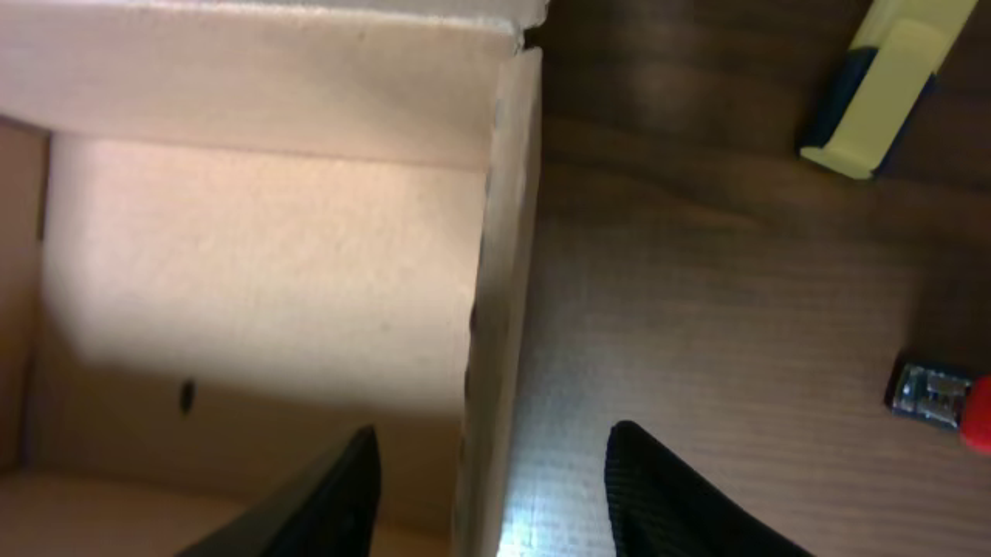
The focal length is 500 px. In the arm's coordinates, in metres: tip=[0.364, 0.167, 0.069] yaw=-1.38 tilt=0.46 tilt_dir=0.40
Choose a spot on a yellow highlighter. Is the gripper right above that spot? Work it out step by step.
Yellow highlighter: pixel (909, 30)
Spot straight below the gripper: (489, 460)
Error right in the picture ≈ 0.115 m
Error up in the picture ≈ 0.109 m
Picture right, in the arm's axes = (cos(yaw), sin(yaw)) = (cos(-1.38), sin(-1.38)) = (0.190, -0.982)
Picture up, in the arm's axes = (-sin(yaw), cos(yaw)) = (0.982, 0.190)
Move = error right × picture right + error up × picture up = 0.115 × (0.190, -0.982) + 0.109 × (0.982, 0.190) = (0.129, -0.092) m
New position = tip + move = (0.364, 0.167) + (0.129, -0.092) = (0.493, 0.075) m
Distance to move = √(0.129² + (-0.092)²) = 0.158 m
Lined up (within 0.02 m)? 0.158 ≥ 0.02, so no
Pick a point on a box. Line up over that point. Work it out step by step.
Box: pixel (270, 153)
Spot straight below the gripper: (489, 460)
Error right in the picture ≈ -0.088 m
Error up in the picture ≈ 0.080 m
Picture right, in the arm's axes = (cos(yaw), sin(yaw)) = (cos(-1.38), sin(-1.38)) = (0.190, -0.982)
Picture up, in the arm's axes = (-sin(yaw), cos(yaw)) = (0.982, 0.190)
Move = error right × picture right + error up × picture up = -0.088 × (0.190, -0.982) + 0.080 × (0.982, 0.190) = (0.062, 0.102) m
New position = tip + move = (0.364, 0.167) + (0.062, 0.102) = (0.426, 0.269) m
Distance to move = √(0.062² + 0.102²) = 0.119 m
Lined up already (within 0.02 m)? 0.119 ≥ 0.02, so no
